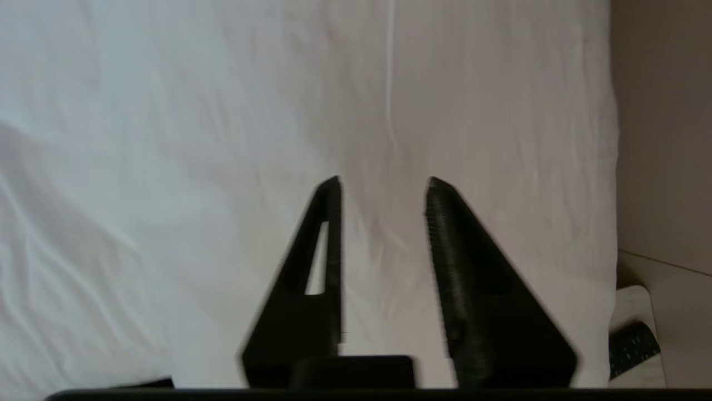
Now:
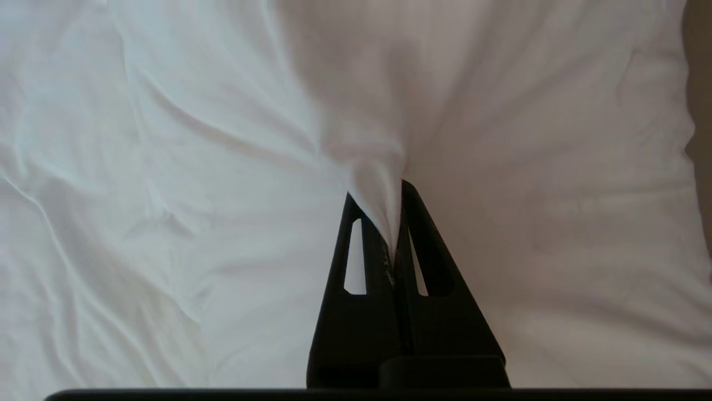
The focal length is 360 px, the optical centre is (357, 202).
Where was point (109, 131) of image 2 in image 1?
[67, 79]
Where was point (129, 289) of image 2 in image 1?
[86, 239]
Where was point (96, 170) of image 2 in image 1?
[52, 118]
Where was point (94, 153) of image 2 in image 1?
[51, 102]
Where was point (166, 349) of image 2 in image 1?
[123, 298]
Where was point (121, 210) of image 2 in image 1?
[79, 160]
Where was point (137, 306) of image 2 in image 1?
[93, 256]
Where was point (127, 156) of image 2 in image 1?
[86, 106]
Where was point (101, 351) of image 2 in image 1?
[55, 300]
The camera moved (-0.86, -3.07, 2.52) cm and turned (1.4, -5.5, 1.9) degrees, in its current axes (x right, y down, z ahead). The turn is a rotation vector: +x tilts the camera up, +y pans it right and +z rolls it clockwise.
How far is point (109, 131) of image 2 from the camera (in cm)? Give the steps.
Match in image 1: (67, 79)
Lens distortion: small
Without the rotation = (67, 79) rotated by (-1.4, 5.5, -1.9) degrees = (118, 105)
Parallax in y = 105 - 131 = -26 px
Pixels from centre = 105 - 202 = -97 px
Depth = (focal length * move down - pixels from centre * move ahead) / parallax = (360 * (-3.07) - (-97) * 2.52) / (-26) = (-1105.2 - (-244.44)) / (-26) = -860.76 / (-26) = 33.1 cm
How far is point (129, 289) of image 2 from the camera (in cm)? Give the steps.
Match in image 1: (86, 239)
Lens distortion: small
Without the rotation = (86, 239) rotated by (-1.4, 5.5, -1.9) degrees = (137, 253)
Parallax in y = 253 - 289 = -36 px
Pixels from centre = 253 - 202 = 51 px
Depth = (focal length * move down - pixels from centre * move ahead) / parallax = (360 * (-3.07) - 51 * 2.52) / (-36) = (-1105.2 - 128.52) / (-36) = -1233.72 / (-36) = 34.3 cm
